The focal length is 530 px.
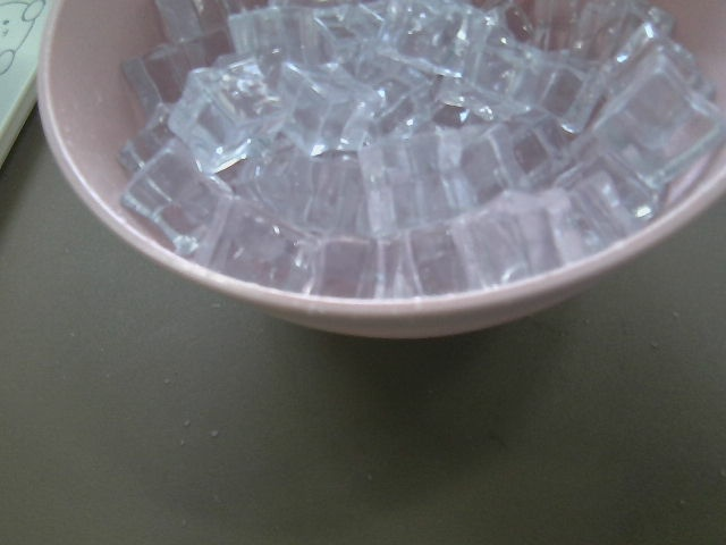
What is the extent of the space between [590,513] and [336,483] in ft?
0.28

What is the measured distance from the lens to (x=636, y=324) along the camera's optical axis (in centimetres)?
19.9

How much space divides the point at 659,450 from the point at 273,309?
14.2cm

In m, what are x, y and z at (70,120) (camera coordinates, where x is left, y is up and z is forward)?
(0.085, 0.045, 0.153)

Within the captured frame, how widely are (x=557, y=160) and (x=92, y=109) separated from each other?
15.4 centimetres

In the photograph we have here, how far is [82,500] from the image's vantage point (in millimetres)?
197

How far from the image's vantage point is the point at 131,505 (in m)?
0.20

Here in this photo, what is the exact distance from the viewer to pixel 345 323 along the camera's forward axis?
0.455 feet

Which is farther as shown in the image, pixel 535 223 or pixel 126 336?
pixel 126 336

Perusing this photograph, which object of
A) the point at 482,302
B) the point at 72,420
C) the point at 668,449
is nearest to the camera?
the point at 482,302

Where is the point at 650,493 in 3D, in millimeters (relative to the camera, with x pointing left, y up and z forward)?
(-96, -73, 176)

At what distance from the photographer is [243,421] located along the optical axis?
0.20m

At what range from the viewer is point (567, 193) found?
0.17 m

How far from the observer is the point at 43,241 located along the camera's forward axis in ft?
0.81

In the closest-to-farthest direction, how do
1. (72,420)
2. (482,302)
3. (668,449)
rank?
1. (482,302)
2. (668,449)
3. (72,420)

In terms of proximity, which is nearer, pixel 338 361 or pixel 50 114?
pixel 50 114

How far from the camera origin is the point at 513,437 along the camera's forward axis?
0.19 metres

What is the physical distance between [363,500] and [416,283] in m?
0.08

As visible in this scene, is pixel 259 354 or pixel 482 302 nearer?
pixel 482 302

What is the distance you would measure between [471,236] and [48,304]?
189 millimetres

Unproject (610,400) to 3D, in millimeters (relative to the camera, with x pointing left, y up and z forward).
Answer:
(-89, -45, 190)

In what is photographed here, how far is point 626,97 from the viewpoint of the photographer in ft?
0.56
